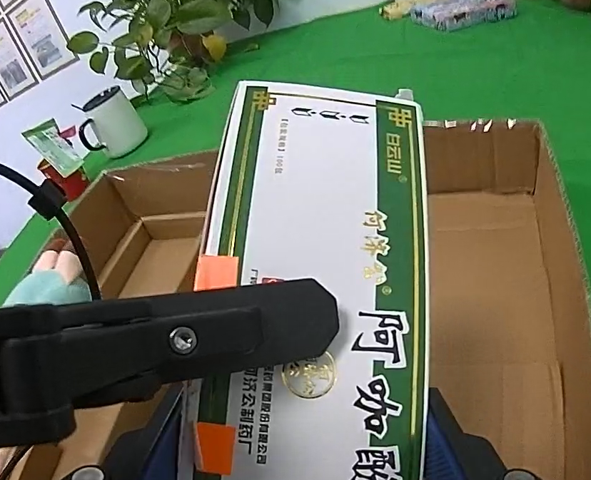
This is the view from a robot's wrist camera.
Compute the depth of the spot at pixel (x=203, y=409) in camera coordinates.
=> about 3.7 inches
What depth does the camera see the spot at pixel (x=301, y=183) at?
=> about 4.7 inches
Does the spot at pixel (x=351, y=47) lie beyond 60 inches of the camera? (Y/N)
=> N
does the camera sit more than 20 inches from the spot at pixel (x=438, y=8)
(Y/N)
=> Y
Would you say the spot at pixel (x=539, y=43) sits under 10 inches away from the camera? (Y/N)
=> N
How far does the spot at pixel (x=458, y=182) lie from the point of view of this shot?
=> about 13.4 inches
